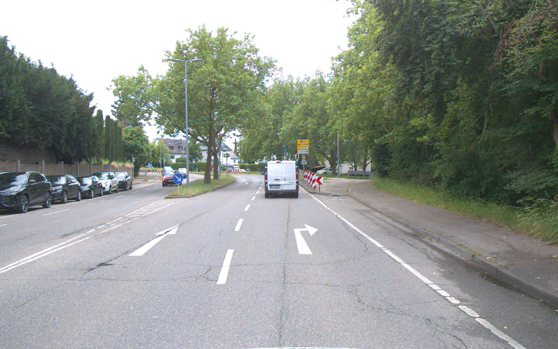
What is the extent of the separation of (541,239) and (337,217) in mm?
6847

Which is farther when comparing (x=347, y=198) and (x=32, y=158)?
(x=32, y=158)

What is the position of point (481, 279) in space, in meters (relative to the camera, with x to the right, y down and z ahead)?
(3.01, 1.48, 7.02)

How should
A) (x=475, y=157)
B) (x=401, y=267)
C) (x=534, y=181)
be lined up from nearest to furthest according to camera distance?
1. (x=401, y=267)
2. (x=534, y=181)
3. (x=475, y=157)

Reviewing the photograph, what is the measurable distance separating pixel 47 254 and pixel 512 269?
8.24 m

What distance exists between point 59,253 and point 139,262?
2179 millimetres

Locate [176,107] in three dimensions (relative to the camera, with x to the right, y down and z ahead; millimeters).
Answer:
(-8544, -5281, 39511)

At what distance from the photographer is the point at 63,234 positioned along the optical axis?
12.1 metres

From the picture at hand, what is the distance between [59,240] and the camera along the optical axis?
11.0 meters

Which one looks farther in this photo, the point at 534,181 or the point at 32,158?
the point at 32,158

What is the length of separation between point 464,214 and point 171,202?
13877 mm

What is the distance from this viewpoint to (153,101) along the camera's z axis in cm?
3692

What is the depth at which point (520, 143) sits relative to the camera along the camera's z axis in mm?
12042

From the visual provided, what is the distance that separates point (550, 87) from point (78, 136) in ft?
117

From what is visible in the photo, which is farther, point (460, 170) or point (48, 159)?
point (48, 159)

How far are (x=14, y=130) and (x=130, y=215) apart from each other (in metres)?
14.5

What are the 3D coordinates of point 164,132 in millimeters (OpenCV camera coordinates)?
(-10680, -3764, 44424)

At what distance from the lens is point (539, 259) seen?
308 inches

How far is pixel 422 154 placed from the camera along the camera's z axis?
103 feet

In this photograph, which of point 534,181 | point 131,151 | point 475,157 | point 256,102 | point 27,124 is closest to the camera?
point 534,181

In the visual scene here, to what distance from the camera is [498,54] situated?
13024 millimetres

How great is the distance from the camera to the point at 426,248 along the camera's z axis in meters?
9.65

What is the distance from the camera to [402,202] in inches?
781
